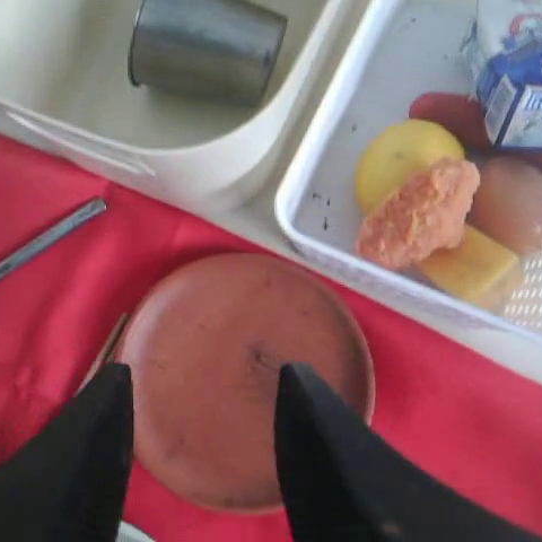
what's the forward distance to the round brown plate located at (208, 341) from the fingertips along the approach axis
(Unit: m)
Roughly 0.191m.
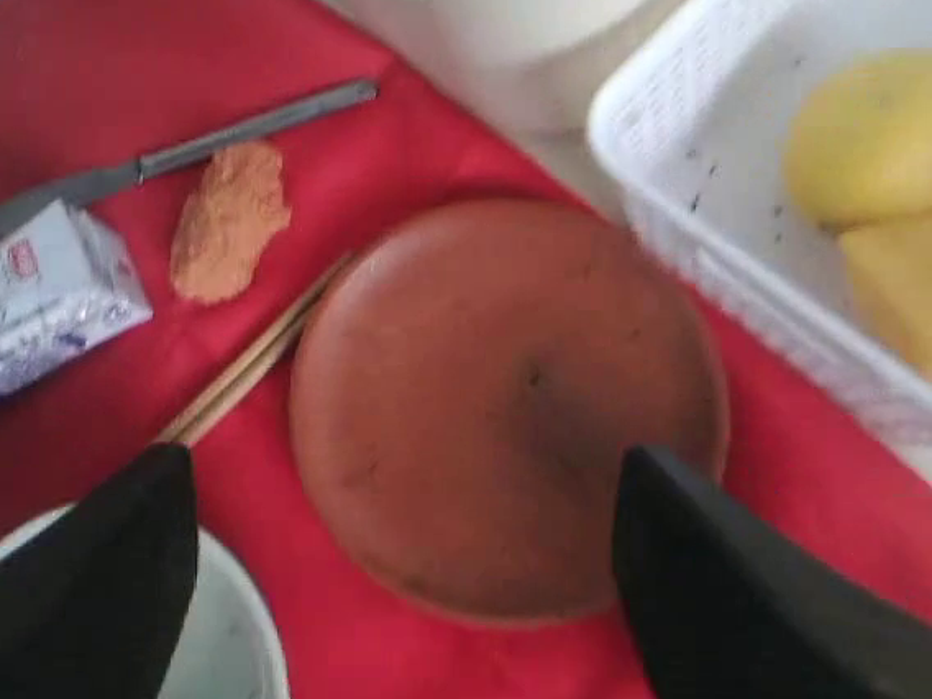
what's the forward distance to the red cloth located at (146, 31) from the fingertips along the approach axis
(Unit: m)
Roughly 0.289m.
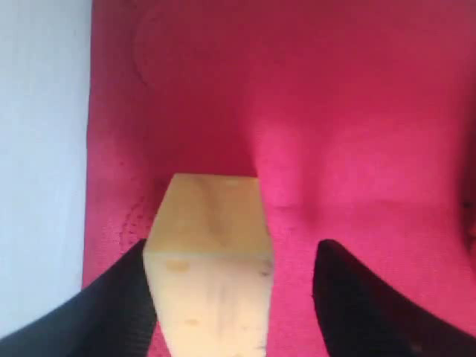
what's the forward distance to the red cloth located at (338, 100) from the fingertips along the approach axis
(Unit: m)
Roughly 0.036m.
